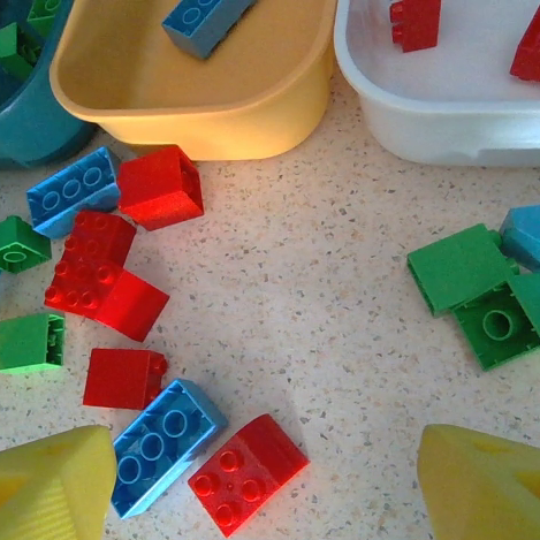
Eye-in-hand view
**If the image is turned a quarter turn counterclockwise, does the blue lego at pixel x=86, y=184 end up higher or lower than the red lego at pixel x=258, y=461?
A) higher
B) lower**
B

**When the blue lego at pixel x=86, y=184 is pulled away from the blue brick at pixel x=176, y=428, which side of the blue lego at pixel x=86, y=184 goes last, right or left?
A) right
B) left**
A

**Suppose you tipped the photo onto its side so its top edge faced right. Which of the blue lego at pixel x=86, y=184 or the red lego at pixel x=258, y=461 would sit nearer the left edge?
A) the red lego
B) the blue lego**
A

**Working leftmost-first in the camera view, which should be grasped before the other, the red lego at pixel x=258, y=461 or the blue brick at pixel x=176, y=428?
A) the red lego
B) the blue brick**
B

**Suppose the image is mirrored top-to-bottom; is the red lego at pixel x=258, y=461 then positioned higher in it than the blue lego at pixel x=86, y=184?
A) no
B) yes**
B

